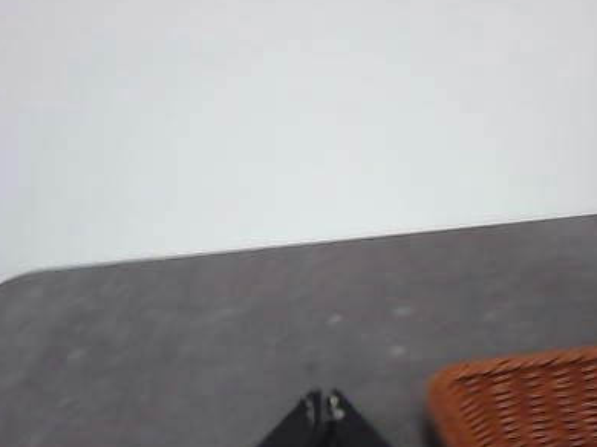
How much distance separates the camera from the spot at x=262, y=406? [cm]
~52 cm
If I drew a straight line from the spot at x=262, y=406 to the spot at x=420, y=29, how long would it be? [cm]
~44 cm
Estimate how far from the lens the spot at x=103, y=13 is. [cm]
~71 cm
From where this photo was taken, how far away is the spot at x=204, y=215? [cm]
~80 cm
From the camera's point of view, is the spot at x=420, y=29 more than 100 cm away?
nope
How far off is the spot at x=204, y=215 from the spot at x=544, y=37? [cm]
~42 cm
